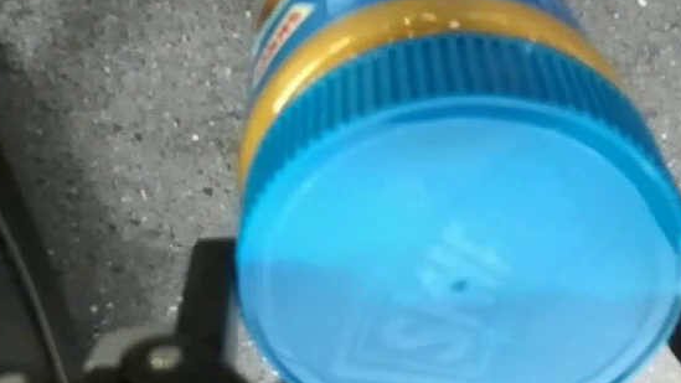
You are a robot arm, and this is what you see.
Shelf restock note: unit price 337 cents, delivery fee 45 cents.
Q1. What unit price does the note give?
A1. The note gives a unit price of 337 cents.

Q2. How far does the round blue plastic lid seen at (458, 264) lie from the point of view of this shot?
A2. About 143 millimeters.

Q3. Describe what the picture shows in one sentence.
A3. A close-up of a jar with a blue ribbed lid and a golden-brown band below it, against a speckled grey surface, with dark gripper parts at the lower left.

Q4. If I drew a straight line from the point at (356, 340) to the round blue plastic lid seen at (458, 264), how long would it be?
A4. About 22 millimeters.

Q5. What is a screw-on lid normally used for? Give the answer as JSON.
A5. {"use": "closing a jar and keeping its contents sealed"}

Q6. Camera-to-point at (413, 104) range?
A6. About 129 millimeters.

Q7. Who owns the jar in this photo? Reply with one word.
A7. Unknown

